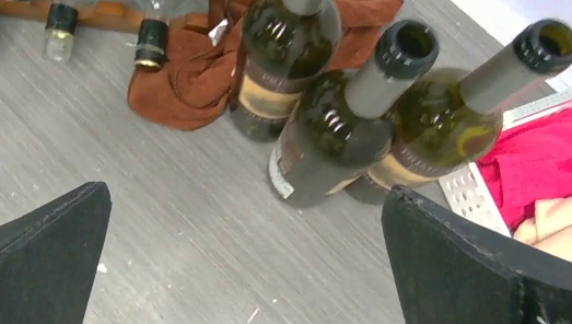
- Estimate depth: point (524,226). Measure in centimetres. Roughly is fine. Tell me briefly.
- From the viewpoint of this photo, point (524,226) is 46 cm away.
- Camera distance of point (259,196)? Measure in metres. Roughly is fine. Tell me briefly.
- The camera is separated from point (259,196) by 0.50 m.
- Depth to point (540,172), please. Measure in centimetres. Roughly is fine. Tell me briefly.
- From the viewpoint of this photo, point (540,172) is 47 cm away.
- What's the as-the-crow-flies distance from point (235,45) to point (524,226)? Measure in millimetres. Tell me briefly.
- The distance of point (235,45) from point (524,226) is about 331 mm.
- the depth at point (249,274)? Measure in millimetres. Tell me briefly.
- The distance from the camera to point (249,274) is 475 mm.
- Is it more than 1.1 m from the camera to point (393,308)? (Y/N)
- N
